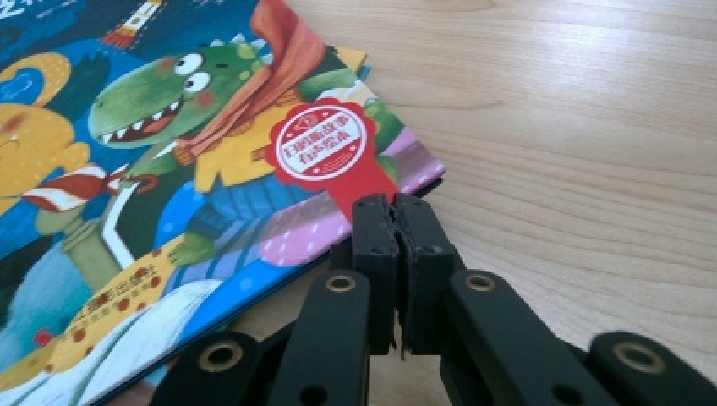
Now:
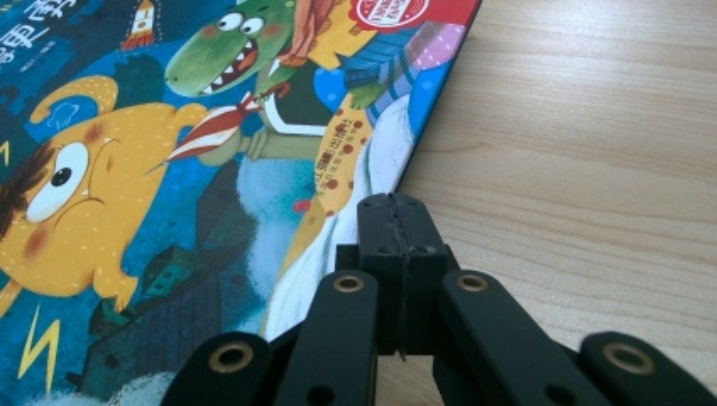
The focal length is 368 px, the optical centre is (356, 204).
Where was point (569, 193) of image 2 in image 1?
[583, 148]
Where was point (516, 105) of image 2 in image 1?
[535, 68]
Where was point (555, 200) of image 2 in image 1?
[569, 154]
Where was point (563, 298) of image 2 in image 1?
[575, 240]
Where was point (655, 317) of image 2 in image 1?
[660, 258]
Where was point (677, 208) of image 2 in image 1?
[685, 164]
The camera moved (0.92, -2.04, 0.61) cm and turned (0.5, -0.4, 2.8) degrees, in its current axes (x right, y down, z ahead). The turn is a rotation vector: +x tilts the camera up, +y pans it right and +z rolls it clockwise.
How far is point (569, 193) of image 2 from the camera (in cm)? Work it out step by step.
Same point in image 1: (583, 148)
Lens distortion: small
Without the rotation = (583, 148) rotated by (-0.5, 0.4, -2.8) degrees = (583, 140)
Parallax in y = 140 - 193 = -53 px
Pixels from centre = 140 - 204 = -64 px
Depth = (focal length × move down - pixels from centre × move ahead) / parallax = (368 × (-2.04) - (-64) × 0.61) / (-53) = (-750.72 - (-39.04)) / (-53) = -711.68 / (-53) = 13.4 cm
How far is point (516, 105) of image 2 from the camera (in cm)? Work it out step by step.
Same point in image 1: (535, 68)
Lens distortion: small
Without the rotation = (535, 68) rotated by (-0.5, 0.4, -2.8) degrees = (531, 63)
Parallax in y = 63 - 105 = -42 px
Pixels from centre = 63 - 204 = -141 px
Depth = (focal length × move down - pixels from centre × move ahead) / parallax = (368 × (-2.04) - (-141) × 0.61) / (-42) = (-750.72 - (-86.01)) / (-42) = -664.71 / (-42) = 15.8 cm
